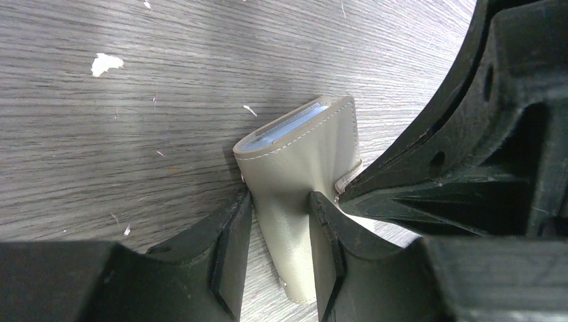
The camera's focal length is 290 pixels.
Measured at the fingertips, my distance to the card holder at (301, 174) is 1.8 centimetres.
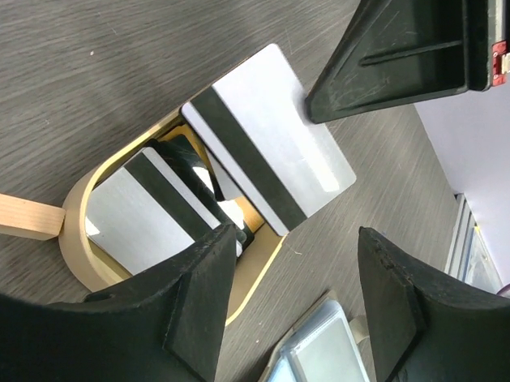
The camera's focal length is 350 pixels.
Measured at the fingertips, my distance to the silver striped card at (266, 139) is 4.8 centimetres.
